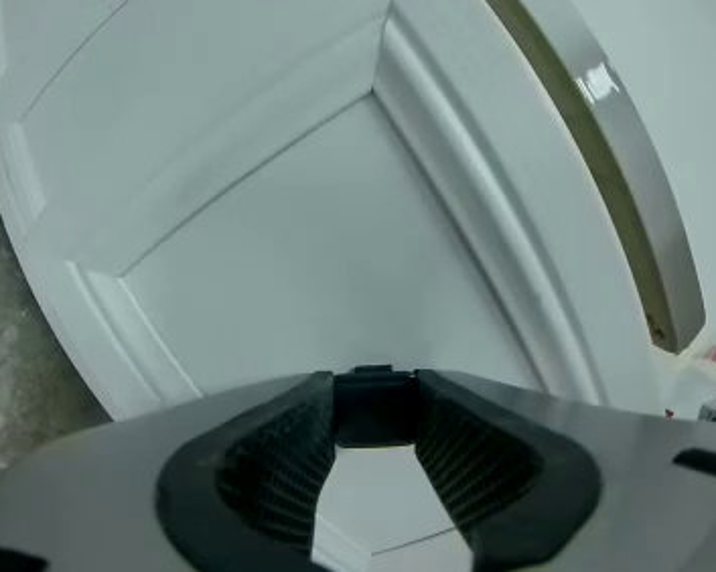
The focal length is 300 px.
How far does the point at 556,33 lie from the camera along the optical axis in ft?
0.50

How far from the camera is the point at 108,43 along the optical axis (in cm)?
20.0

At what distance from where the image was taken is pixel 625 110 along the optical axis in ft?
0.54

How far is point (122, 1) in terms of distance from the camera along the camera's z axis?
0.19 meters

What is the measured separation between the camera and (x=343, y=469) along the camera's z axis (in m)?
0.32

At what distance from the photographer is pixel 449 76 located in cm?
20.6

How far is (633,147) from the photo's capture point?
0.565 ft

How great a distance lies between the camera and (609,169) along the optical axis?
0.629ft
